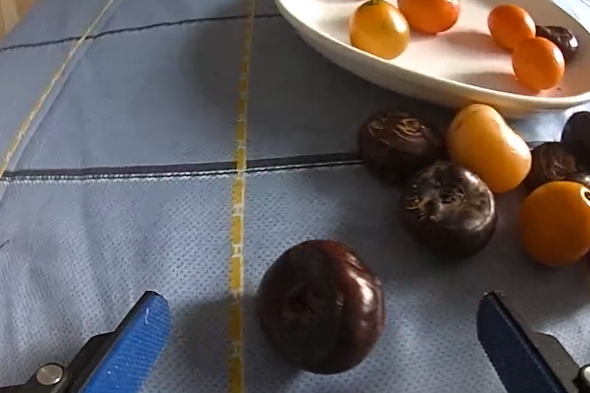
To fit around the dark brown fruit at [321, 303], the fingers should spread 3.9cm.
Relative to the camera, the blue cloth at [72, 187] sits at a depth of 16.8cm.
